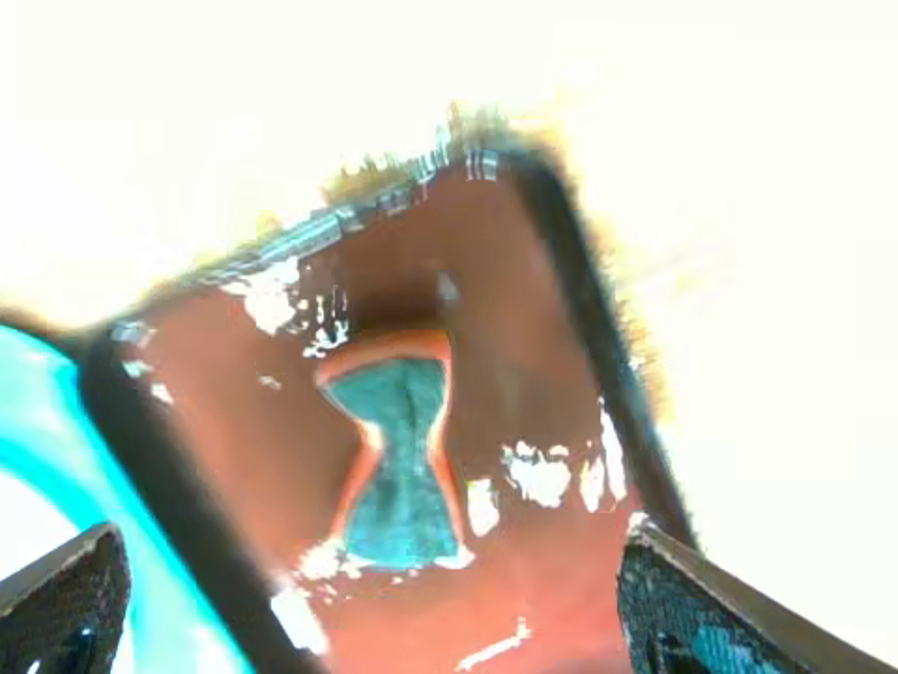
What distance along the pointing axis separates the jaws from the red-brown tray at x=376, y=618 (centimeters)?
13 centimeters more.
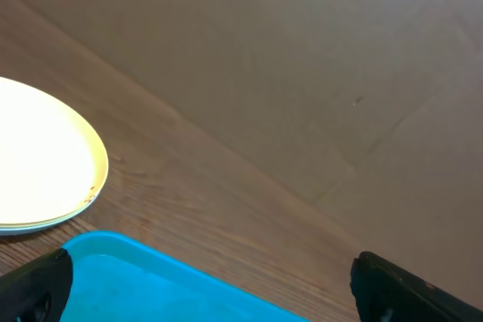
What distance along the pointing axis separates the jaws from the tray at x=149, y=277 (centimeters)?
13 centimeters more.
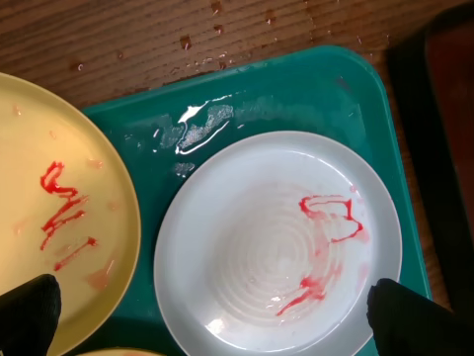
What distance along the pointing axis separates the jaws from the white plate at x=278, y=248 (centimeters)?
12 centimeters more.
